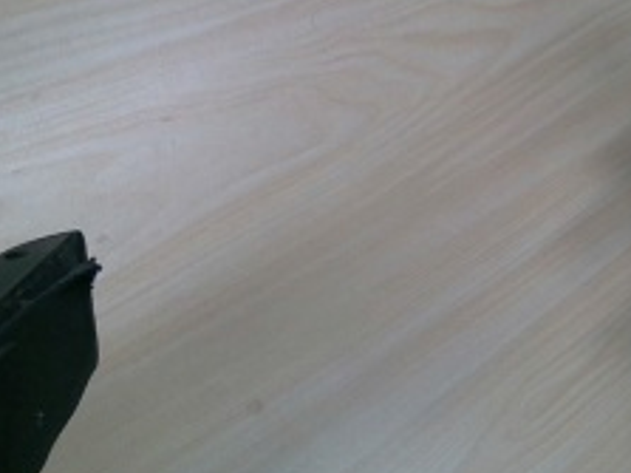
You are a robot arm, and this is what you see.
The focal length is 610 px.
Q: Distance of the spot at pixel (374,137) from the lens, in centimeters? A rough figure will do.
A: 27 centimeters
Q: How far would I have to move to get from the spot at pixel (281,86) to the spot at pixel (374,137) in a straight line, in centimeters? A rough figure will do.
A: 5 centimeters
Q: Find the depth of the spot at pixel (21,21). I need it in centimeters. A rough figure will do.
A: 21 centimeters
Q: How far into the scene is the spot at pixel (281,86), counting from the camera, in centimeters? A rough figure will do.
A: 25 centimeters
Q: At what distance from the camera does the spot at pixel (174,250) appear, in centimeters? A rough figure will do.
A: 23 centimeters
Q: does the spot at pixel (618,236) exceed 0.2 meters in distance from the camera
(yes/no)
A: Yes
